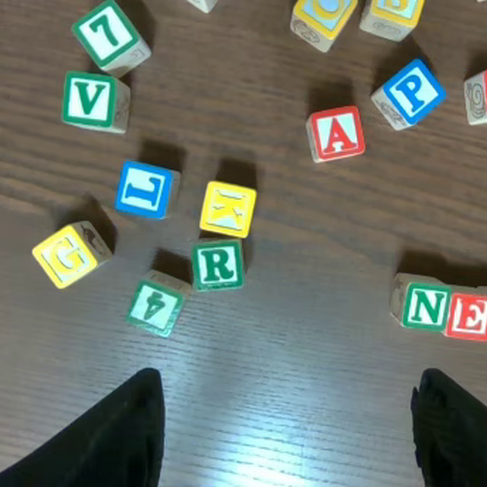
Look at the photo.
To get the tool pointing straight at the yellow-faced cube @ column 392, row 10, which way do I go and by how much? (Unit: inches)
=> right 2.6 and up 2.8
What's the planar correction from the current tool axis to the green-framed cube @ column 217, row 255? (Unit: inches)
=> left 1.6 and down 2.6
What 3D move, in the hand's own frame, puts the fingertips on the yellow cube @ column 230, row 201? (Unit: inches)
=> left 1.3, down 1.4 and forward 7.5
